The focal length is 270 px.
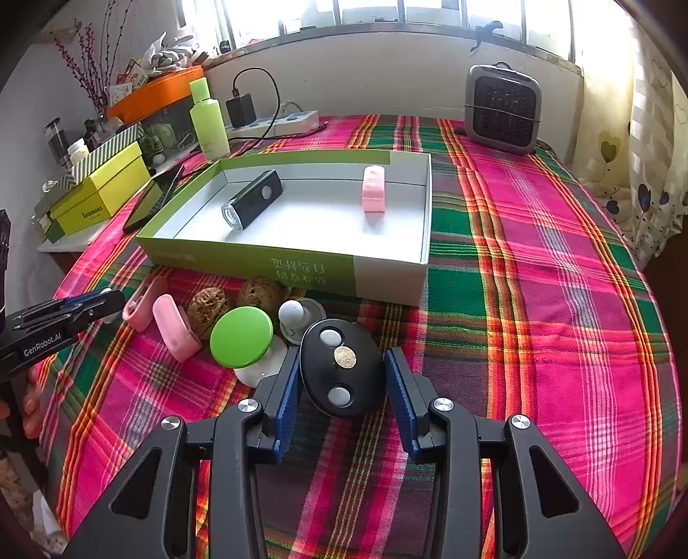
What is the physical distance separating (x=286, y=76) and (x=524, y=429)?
719 mm

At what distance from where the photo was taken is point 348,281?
148 mm

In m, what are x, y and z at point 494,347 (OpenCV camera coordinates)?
(0.085, 0.033, 0.127)

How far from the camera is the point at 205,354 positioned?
14.5 centimetres

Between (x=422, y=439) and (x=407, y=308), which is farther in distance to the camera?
(x=407, y=308)

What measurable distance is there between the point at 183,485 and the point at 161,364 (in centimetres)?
12.1

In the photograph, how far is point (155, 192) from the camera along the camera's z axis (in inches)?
12.35

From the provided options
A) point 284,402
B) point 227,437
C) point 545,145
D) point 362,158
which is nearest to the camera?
point 227,437

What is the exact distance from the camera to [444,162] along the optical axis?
27.1 centimetres

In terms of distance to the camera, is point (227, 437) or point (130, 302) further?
point (130, 302)

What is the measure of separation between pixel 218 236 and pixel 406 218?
0.166 metres

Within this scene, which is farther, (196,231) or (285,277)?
(196,231)

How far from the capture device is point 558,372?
108 mm

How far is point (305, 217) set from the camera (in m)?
0.219

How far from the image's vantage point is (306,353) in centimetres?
10.6

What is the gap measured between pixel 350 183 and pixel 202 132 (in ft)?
0.946

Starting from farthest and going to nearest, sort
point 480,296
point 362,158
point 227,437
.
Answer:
1. point 362,158
2. point 480,296
3. point 227,437

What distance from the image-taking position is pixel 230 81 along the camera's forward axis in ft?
1.610

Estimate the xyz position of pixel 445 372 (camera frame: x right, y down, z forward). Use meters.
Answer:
(0.053, 0.043, 0.124)

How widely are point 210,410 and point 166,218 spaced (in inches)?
7.65

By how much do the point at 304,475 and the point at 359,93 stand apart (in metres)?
0.658

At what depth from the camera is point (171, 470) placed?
46 mm

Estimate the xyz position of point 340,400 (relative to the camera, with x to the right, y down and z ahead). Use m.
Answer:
(-0.001, 0.046, 0.103)
